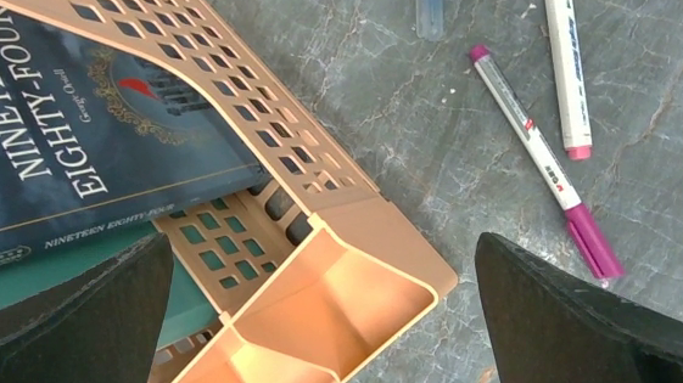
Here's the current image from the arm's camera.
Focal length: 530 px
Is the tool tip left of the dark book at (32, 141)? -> no
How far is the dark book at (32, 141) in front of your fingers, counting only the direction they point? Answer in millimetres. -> 87mm
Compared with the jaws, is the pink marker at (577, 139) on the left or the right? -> right
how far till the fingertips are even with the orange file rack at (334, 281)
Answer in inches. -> 3.5in
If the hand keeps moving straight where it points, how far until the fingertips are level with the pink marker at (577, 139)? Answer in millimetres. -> 103mm
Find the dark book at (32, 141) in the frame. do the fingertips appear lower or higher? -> lower
